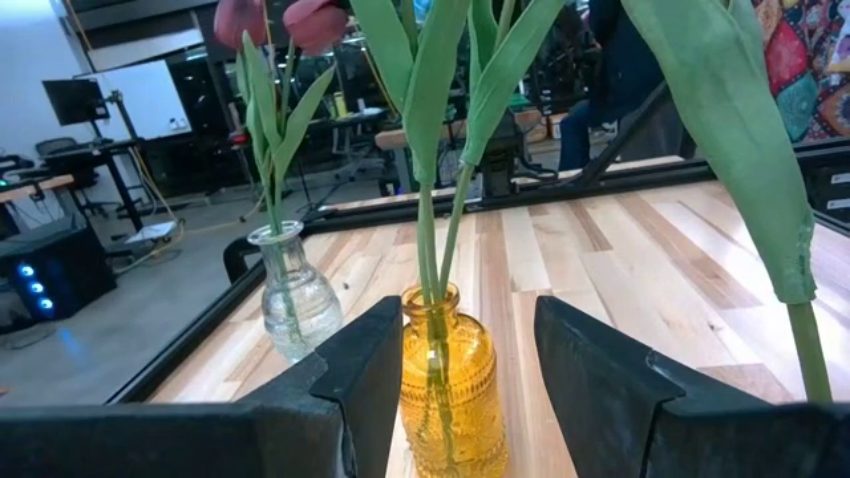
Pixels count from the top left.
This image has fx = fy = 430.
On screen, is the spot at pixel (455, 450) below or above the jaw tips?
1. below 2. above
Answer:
1. below
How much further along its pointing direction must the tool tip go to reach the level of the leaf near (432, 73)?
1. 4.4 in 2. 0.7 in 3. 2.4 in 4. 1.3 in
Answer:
3. 2.4 in
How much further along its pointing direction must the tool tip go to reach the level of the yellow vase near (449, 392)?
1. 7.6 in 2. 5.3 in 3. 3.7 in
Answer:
3. 3.7 in
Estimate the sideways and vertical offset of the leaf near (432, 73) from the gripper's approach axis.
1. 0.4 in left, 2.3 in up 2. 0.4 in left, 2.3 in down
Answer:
1. 0.4 in left, 2.3 in up
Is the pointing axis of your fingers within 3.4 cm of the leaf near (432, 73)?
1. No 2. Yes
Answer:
1. No
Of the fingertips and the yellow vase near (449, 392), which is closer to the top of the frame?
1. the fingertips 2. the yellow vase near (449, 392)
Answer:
1. the fingertips
